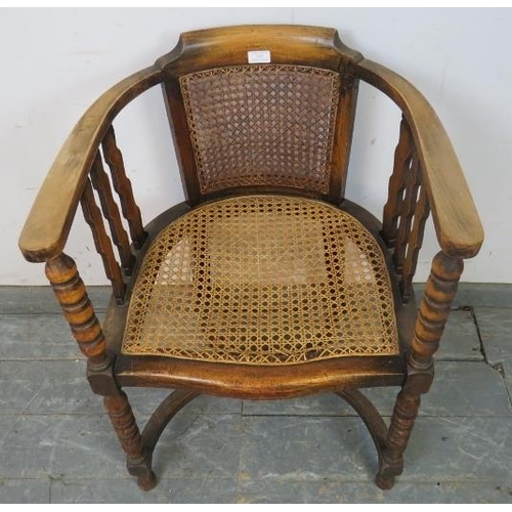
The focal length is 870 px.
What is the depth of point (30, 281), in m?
1.872
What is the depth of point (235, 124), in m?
1.466
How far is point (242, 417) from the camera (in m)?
1.682
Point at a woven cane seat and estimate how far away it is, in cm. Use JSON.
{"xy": [263, 286], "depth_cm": 140.7}
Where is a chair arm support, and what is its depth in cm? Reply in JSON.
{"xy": [433, 163], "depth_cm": 119.3}
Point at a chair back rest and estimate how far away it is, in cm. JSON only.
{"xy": [261, 110], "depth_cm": 145.6}
